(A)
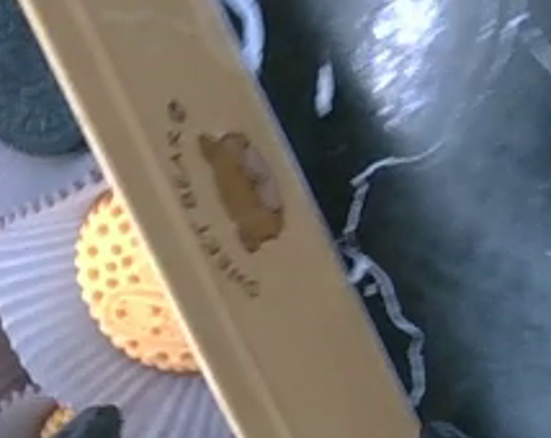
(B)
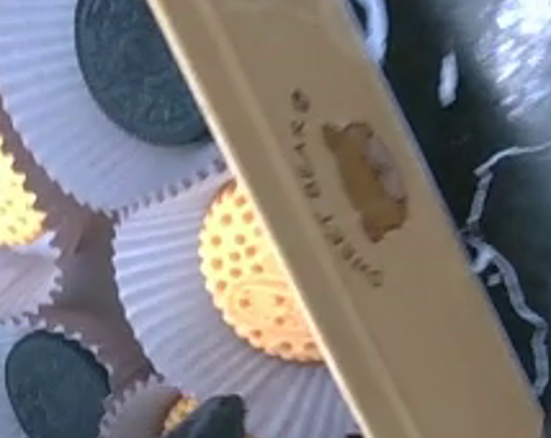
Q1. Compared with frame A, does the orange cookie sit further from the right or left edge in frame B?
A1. left

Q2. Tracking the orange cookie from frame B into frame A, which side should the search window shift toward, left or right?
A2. left

